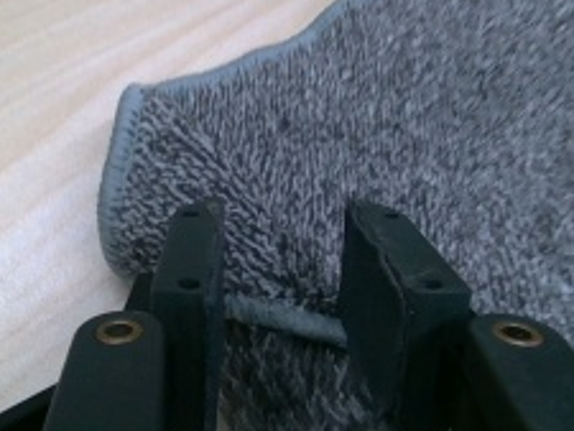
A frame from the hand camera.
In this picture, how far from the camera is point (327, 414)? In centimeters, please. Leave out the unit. 9.9
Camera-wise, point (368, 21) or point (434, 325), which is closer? point (434, 325)
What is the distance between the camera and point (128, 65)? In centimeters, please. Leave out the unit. 15.8
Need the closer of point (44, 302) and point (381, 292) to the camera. point (381, 292)
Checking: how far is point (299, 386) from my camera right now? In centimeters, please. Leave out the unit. 10.2
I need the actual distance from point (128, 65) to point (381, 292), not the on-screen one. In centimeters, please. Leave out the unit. 11.0
